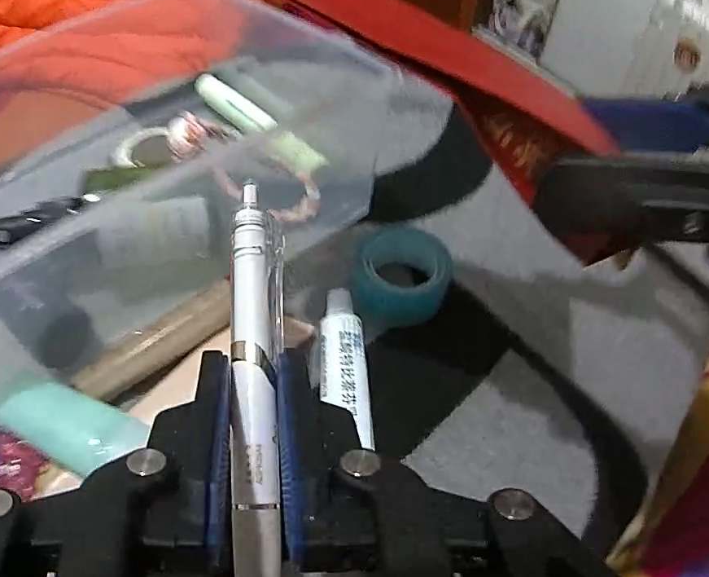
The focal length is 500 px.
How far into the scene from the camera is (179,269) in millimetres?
165

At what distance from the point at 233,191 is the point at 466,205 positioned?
0.133 meters

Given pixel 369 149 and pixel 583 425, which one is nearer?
pixel 583 425

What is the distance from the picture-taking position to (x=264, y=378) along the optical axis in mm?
115

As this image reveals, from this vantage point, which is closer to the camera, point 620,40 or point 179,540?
point 179,540

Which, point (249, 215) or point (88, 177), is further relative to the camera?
point (88, 177)

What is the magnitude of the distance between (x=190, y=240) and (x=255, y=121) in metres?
0.118

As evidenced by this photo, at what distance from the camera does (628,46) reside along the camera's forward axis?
109.2cm

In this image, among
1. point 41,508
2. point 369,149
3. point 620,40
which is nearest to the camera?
point 41,508

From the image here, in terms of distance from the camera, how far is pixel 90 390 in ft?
0.516

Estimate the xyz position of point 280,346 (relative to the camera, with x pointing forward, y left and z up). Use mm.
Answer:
(126, 18, -15)

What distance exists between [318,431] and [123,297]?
96 millimetres

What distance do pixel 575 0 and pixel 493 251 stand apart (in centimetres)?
130.8

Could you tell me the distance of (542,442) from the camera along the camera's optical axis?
17.1cm

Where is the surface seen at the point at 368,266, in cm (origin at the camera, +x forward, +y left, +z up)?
(19.4, -0.5, 0.9)

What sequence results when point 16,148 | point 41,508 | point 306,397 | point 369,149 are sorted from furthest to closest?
1. point 16,148
2. point 369,149
3. point 306,397
4. point 41,508

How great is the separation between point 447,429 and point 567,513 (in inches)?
2.22

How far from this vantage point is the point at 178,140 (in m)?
0.205

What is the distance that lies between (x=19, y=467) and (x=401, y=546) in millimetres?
135

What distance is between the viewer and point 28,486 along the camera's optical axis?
13.0 centimetres

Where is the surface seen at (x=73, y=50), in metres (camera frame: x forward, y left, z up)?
(0.214, 0.146, 0.127)

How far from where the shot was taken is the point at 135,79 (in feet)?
0.843

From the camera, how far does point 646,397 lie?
18.7 cm
